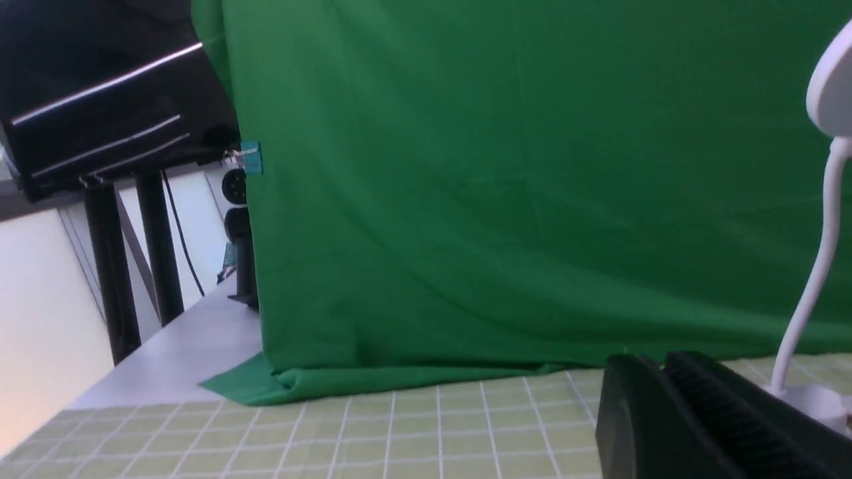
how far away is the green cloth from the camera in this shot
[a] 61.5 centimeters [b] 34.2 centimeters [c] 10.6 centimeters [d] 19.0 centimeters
a
